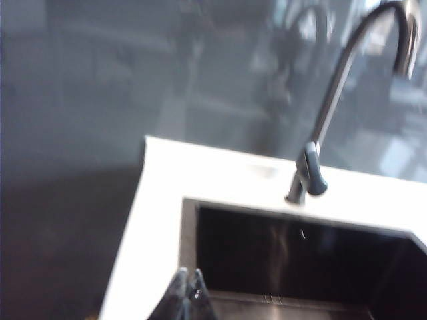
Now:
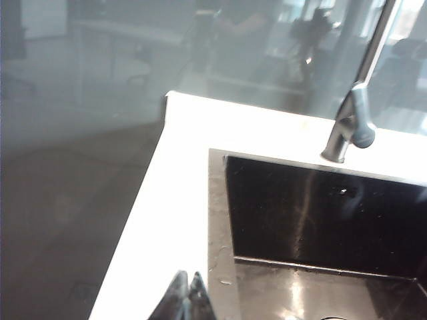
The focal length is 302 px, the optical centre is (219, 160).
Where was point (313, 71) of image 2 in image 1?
[279, 122]
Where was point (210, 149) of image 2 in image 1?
[184, 198]
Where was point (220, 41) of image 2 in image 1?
[194, 96]
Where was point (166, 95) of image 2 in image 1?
[145, 140]
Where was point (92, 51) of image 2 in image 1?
[75, 105]
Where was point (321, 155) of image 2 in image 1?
[285, 198]
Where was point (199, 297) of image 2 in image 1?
on the gripper
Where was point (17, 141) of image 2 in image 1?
[3, 183]
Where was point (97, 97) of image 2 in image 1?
[80, 144]
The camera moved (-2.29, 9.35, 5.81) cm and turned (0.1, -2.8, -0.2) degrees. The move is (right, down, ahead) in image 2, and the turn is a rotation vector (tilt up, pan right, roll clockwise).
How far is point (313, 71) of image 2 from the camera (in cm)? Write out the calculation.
Match in image 1: (279, 122)
Lens distortion: small
Without the rotation = (279, 122) rotated by (-0.1, 2.8, 0.2) degrees = (295, 122)
Disparity in y = 122 - 71 = 51 px
Pixels from centre = 122 - 160 = -38 px
Depth = (focal length * move down - pixels from centre * move ahead) / disparity = (302 * 9.35 - (-38) * 5.81) / 51 = (2823.7 - (-220.78)) / 51 = 3044.48 / 51 = 59.7 cm
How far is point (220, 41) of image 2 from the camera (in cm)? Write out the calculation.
Match in image 1: (194, 96)
Lens distortion: small
Without the rotation = (194, 96) rotated by (-0.1, 2.8, 0.2) degrees = (209, 97)
Disparity in y = 97 - 41 = 56 px
Pixels from centre = 97 - 160 = -63 px
Depth = (focal length * move down - pixels from centre * move ahead) / disparity = (302 * 9.35 - (-63) * 5.81) / 56 = (2823.7 - (-366.03)) / 56 = 3189.73 / 56 = 57.0 cm
